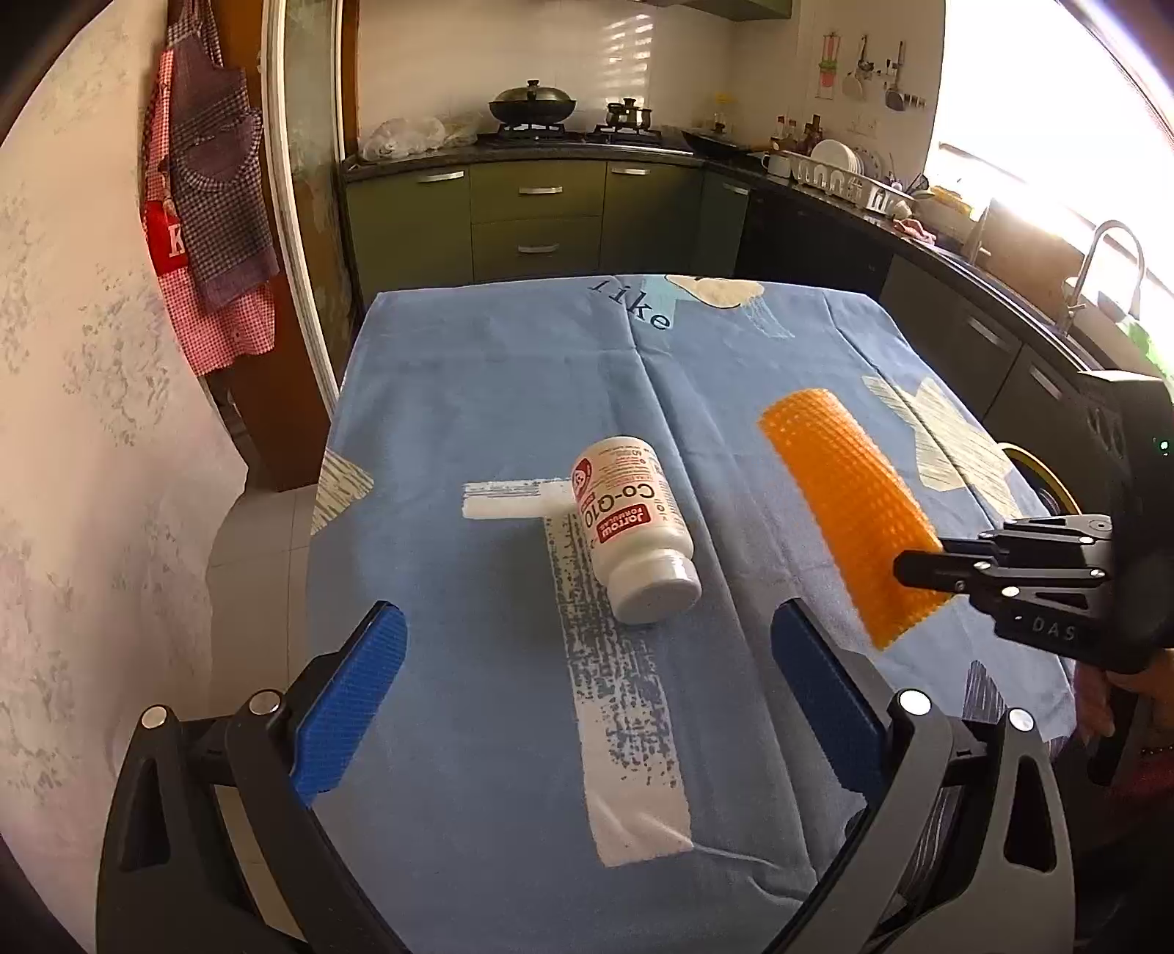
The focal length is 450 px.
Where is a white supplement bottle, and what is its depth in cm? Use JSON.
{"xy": [629, 518], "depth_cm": 19.0}
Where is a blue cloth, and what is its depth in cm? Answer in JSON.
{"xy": [454, 816], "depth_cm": 13.8}
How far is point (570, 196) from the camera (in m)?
1.316
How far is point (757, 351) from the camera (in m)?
0.390
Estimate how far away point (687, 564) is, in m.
0.186
